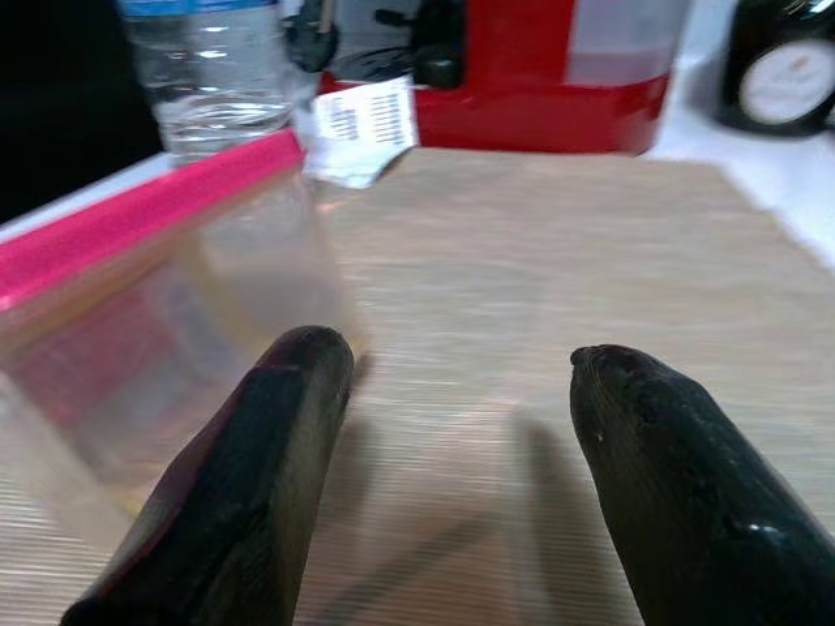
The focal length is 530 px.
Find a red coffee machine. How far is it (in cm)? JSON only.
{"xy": [576, 98], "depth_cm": 34.0}
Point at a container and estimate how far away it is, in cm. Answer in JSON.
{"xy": [128, 277], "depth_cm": 11.3}
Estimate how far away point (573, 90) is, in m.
0.338
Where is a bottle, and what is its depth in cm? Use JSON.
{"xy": [213, 65], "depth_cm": 20.9}
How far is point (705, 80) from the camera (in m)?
0.490
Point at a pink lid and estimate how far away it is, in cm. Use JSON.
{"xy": [39, 260], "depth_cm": 9.4}
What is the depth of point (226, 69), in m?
0.211
